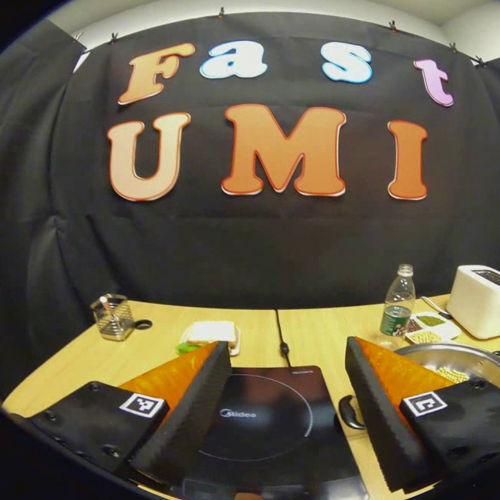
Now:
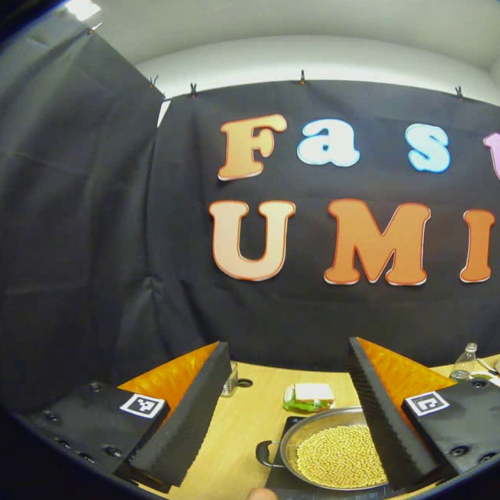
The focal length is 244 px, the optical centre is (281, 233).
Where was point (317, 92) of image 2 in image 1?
[232, 22]
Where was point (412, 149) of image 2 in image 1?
[327, 61]
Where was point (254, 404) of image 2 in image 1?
[148, 349]
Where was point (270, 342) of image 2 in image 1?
[175, 274]
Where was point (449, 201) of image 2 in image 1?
[369, 109]
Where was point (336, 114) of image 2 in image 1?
[247, 37]
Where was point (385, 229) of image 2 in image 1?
[291, 132]
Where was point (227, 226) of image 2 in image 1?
[123, 147]
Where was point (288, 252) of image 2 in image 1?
[182, 163]
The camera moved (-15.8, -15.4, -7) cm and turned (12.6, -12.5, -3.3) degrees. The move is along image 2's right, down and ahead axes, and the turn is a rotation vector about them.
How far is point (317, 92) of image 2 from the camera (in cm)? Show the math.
Same point in image 1: (232, 22)
Lens distortion: too large to triangulate
Estimated depth ≈ 89.8 cm
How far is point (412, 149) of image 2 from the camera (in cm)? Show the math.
Same point in image 1: (327, 61)
Lens distortion: too large to triangulate
Estimated depth ≈ 79.9 cm
